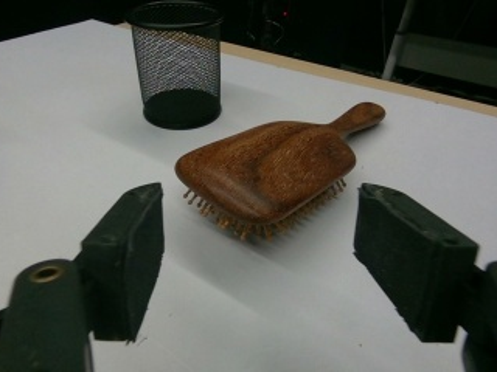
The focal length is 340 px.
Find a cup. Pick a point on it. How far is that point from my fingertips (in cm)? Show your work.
Where the fingertips would meet: at (257, 205), depth ≈ 11.2 cm
Cup: at (174, 27), depth ≈ 27.0 cm
Forward = object depth - fingertip depth = 27.0 - 11.2 = 15.8 cm
Right of the fingertips ≈ -5.4 cm
Down from the fingertips ≈ -13.4 cm
Straight-line distance = sqrt(forward^2 + right^2 + down^2) = sqrt(15.8^2 + (-5.4)^2 + (-13.4)^2) = 21.4 cm
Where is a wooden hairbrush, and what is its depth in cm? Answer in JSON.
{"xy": [261, 175], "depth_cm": 20.3}
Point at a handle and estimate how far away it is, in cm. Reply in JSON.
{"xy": [365, 115], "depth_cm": 31.5}
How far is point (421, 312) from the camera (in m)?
0.073
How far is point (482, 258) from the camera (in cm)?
21.6
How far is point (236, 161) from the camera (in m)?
0.210
